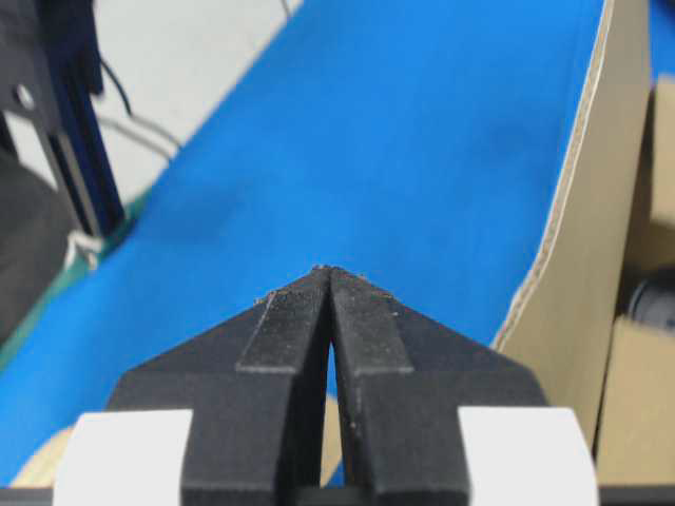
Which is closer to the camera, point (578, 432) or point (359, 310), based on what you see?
point (578, 432)

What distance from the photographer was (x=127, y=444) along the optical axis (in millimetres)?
80

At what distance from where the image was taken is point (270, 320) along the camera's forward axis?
0.397ft

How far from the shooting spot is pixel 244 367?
10.0 cm

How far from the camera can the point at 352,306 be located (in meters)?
0.13

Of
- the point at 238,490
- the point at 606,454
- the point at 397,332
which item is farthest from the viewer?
the point at 606,454

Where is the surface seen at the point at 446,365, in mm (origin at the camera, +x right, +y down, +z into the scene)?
(16, 15, 99)

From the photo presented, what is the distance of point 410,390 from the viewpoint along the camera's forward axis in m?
0.09

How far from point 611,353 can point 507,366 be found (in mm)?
168

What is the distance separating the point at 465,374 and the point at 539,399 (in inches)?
0.45

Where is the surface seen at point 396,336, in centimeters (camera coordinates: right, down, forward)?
(1.0, 1.2, 11.2)

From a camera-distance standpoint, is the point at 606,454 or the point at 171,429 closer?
the point at 171,429

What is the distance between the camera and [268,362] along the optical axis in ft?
0.34

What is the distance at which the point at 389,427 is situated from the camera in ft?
0.28

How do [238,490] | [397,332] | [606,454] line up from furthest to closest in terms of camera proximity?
[606,454] → [397,332] → [238,490]

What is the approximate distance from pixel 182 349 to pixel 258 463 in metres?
0.04

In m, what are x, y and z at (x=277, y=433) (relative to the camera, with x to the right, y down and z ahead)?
(-0.006, 0.020, 0.080)

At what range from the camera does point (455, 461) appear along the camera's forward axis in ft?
0.26

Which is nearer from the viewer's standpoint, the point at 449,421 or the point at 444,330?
the point at 449,421

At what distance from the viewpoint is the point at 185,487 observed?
0.254 feet

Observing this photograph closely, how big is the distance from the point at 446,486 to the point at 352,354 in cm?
3.1

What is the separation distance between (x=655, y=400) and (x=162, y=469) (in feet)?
0.67
